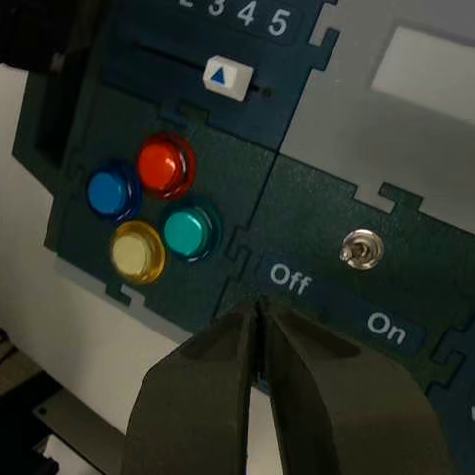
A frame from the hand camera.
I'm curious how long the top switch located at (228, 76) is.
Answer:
19 millimeters
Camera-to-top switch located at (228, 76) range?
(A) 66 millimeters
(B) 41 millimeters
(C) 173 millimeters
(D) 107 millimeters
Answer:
(C) 173 millimeters
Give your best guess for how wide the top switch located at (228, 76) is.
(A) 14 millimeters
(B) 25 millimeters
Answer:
(A) 14 millimeters
